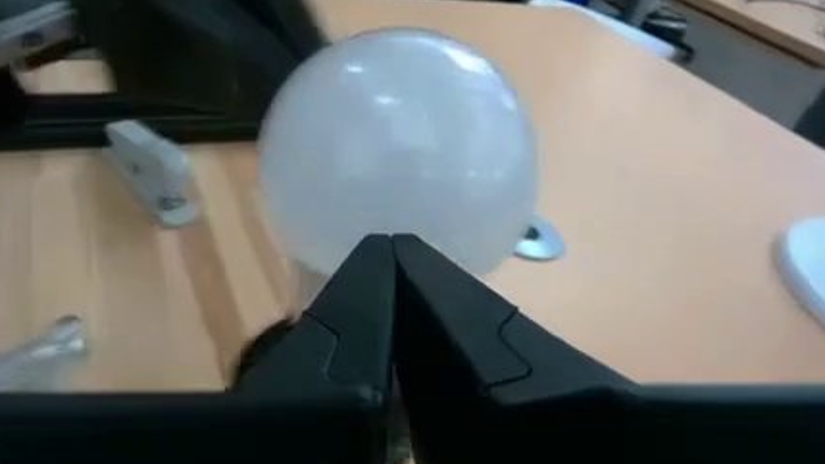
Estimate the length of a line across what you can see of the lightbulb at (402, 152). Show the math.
Actual size ≈ 5.7 cm
Endpoints: (259, 156), (534, 149)
Apparent size = √((534 − 259)² + (156 − 149)²) = 275 px
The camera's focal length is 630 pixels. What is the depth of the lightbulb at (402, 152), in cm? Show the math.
Depth = focal length × actual size / apparent size = 630 × 5.7 / 275 = 13.1 cm
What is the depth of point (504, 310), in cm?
7.6
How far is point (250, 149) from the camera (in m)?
0.633
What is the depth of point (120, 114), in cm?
61.0
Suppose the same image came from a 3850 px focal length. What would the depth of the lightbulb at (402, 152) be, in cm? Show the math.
Depth = focal length × actual size / apparent size = 3850 × 5.7 / 275 = 79.8 cm
